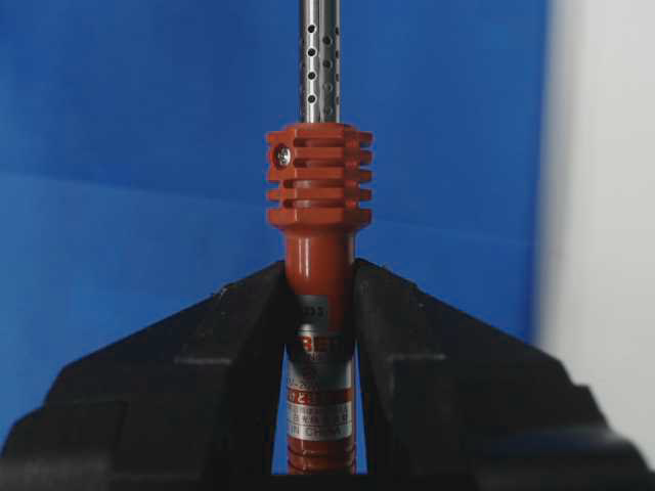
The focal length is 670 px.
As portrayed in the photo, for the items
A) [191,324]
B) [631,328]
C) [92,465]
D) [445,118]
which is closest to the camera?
[92,465]

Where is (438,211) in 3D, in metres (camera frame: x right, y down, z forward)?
(0.046, -0.017, 0.264)

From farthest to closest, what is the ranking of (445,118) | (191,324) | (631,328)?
(445,118), (631,328), (191,324)

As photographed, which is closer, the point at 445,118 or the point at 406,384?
the point at 406,384

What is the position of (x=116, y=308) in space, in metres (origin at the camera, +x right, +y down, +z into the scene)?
(-0.082, 0.021, 0.264)

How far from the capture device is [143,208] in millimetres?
270

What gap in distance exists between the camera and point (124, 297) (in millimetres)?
264

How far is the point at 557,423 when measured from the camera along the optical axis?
0.074 m

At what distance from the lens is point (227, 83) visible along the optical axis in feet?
0.909

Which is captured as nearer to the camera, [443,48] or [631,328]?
[631,328]

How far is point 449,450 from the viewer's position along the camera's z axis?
0.234ft

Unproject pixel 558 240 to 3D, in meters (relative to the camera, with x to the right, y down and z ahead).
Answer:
(0.088, -0.005, 0.250)

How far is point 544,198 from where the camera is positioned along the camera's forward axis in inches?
10.13

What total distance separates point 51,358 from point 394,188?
0.151m

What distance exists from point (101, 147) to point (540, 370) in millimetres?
235

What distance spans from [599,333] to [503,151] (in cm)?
8.0

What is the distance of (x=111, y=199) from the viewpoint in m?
0.272

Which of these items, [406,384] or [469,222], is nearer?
[406,384]

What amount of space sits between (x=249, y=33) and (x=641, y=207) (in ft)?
0.560

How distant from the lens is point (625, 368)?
237 mm

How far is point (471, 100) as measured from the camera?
0.272 meters

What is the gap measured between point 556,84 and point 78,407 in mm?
241

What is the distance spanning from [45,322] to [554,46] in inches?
9.17
